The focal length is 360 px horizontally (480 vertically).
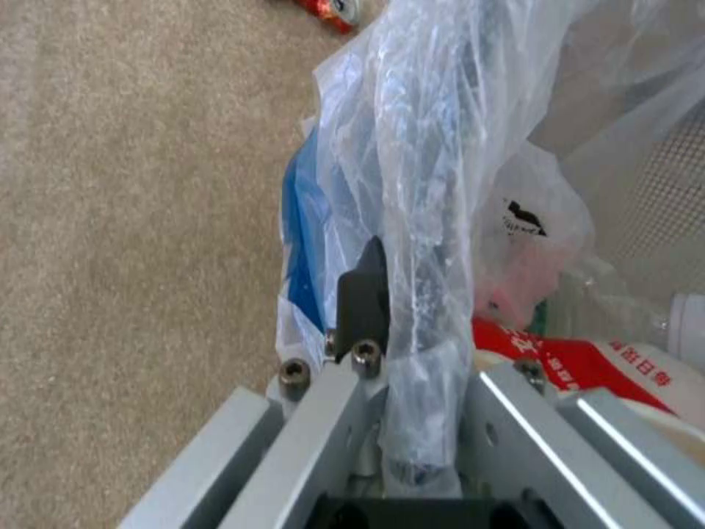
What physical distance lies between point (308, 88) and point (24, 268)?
0.284 metres

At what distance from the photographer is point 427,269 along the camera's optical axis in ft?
0.316

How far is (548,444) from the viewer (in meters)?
0.071

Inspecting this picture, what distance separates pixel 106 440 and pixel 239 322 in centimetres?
11.8

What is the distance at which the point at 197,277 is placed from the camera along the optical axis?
319 mm

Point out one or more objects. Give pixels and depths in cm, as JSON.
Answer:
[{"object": "bag", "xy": [426, 184], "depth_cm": 9.9}]

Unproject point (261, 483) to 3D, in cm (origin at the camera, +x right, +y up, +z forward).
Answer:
(-1.6, -2.9, 6.4)

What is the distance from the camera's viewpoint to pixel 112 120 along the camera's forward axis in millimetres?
339

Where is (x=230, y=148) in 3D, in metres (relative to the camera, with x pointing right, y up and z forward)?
(-0.120, 0.089, 0.357)

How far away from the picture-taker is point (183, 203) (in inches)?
13.12

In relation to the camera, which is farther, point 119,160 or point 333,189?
point 119,160

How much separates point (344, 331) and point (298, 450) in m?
0.043

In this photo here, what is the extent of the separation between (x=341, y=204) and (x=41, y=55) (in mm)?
364

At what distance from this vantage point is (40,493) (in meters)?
0.256

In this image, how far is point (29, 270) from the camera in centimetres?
29.1

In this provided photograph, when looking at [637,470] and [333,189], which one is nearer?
[637,470]

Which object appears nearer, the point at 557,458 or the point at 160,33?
the point at 557,458

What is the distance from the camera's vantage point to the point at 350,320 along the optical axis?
0.112m
